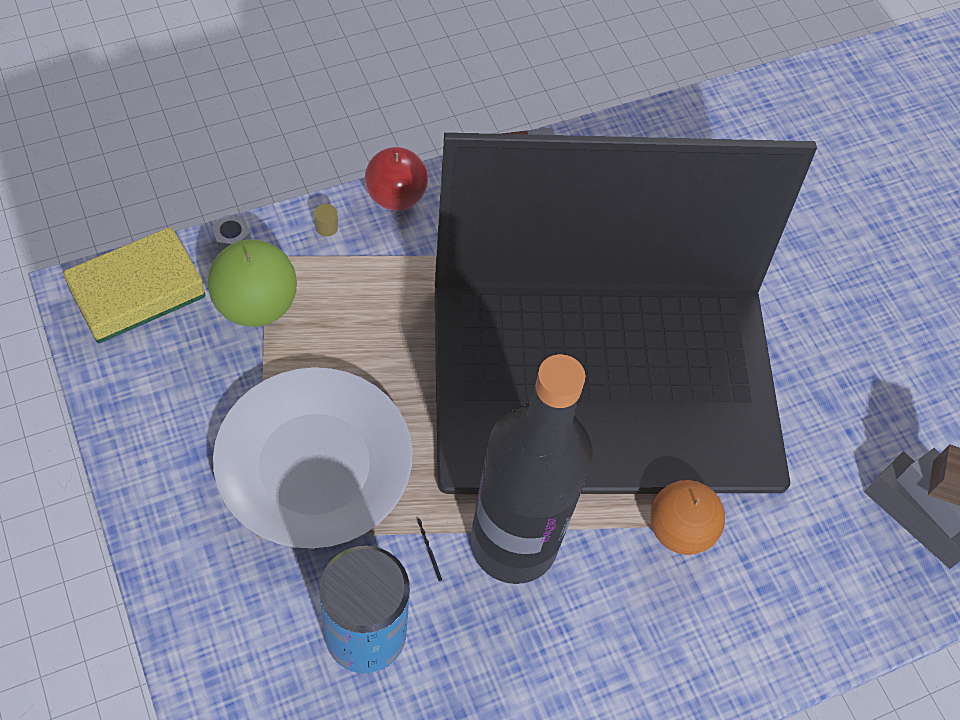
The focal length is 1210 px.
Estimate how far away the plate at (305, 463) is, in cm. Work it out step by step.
Actual size ≈ 16.7 cm
Opposite edges: (244, 525), (379, 390)
Apparent size = sqrt((379 - 244)^2 + (525 - 390)^2) = 191 px
Distance from the camera = focal length * actual size / apparent size = 1210 * 16.7 / 191 = 105.8 cm
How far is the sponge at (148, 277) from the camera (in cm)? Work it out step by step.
Actual size ≈ 10.7 cm
Opposite edges: (79, 308), (190, 259)
Apparent size = sqrt((190 - 79)^2 + (308 - 259)^2) = 121 px
Distance from the camera = focal length * actual size / apparent size = 1210 * 10.7 / 121 = 107.0 cm
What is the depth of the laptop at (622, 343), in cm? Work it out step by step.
Actual size ≈ 30.5 cm
Opposite edges: (619, 493), (627, 137)
Apparent size = sqrt((627 - 619)^2 + (493 - 137)^2) = 356 px
Distance from the camera = focal length * actual size / apparent size = 1210 * 30.5 / 356 = 103.7 cm
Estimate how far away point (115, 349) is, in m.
1.094
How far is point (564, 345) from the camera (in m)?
1.115
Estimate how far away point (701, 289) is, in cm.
115.5
